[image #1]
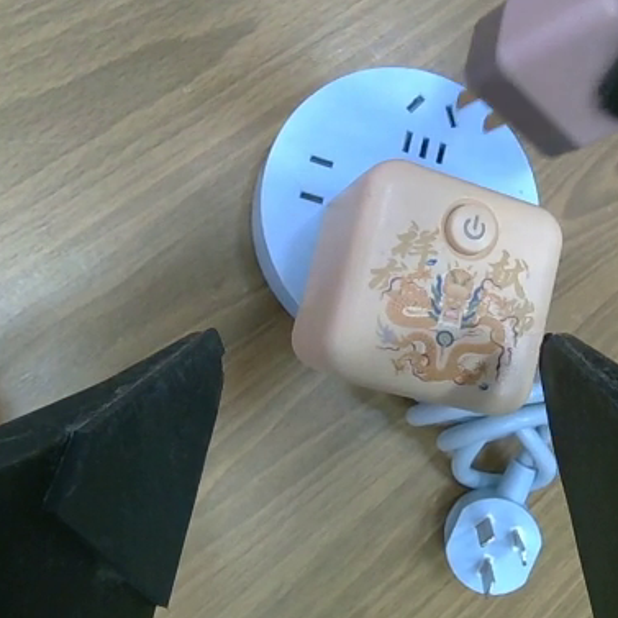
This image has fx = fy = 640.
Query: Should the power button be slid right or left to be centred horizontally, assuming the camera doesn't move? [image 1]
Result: left
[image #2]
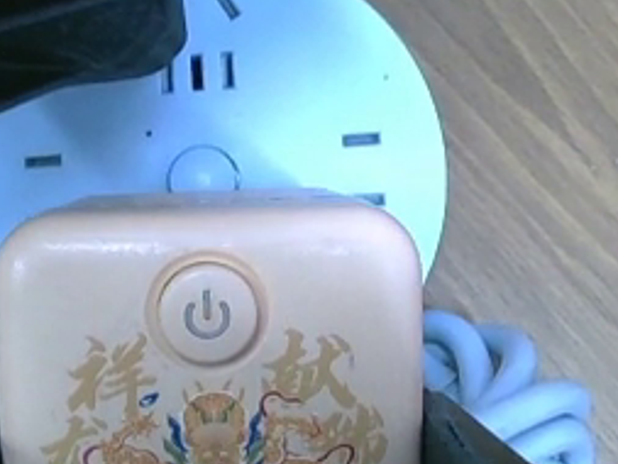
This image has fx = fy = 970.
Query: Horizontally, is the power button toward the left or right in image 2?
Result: left
